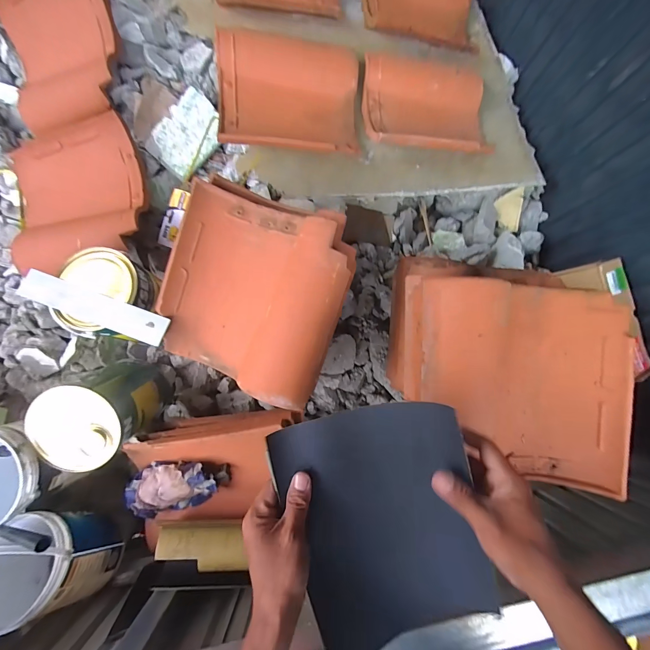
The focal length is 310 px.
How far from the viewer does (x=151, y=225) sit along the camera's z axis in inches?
33.13

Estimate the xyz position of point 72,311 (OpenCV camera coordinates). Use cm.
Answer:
(-46.2, -2.4, 57.4)

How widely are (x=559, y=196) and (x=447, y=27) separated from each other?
552 mm

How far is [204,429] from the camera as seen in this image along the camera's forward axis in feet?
1.946

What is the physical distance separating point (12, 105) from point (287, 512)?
129.8 centimetres

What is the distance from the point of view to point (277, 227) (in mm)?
580

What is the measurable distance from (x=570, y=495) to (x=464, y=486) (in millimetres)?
582

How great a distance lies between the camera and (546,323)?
1.668 feet

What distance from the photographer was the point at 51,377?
736 mm

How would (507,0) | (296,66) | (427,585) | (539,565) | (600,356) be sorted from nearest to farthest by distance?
(539,565) → (427,585) → (600,356) → (296,66) → (507,0)

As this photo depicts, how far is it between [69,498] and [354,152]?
1056 millimetres

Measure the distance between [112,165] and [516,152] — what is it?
1.003m

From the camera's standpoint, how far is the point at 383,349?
0.762m

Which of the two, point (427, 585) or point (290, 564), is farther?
point (427, 585)

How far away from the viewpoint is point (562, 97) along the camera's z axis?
806 millimetres

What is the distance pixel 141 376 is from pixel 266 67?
759 mm

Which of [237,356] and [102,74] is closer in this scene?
[237,356]

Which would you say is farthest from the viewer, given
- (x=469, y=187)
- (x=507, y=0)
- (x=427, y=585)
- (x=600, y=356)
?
(x=507, y=0)

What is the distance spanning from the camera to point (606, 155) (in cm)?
73.8

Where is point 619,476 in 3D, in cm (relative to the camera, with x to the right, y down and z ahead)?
(44.9, 23.2, 47.8)

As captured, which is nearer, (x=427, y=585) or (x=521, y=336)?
(x=427, y=585)

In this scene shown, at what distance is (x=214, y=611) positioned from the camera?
0.562 metres

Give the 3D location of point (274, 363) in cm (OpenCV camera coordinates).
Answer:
(-8.8, 6.8, 54.3)
